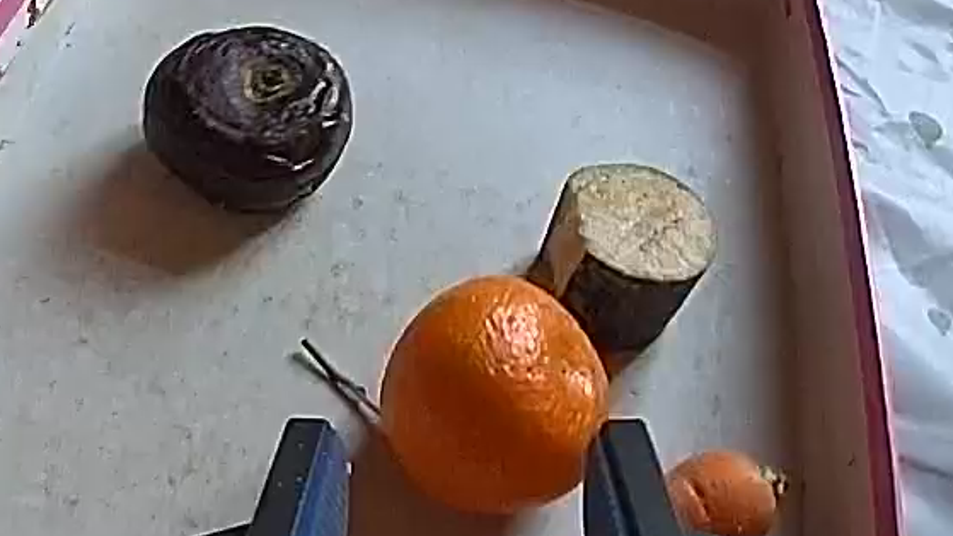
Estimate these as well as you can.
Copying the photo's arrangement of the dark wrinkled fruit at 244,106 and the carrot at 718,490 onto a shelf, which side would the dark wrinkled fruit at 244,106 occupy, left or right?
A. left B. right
A.
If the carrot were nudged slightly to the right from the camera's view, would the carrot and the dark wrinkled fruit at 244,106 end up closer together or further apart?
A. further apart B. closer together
A.
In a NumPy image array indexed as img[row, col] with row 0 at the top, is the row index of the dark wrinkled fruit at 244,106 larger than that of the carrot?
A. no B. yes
A.
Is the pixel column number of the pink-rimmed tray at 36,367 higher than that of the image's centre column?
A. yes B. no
B.
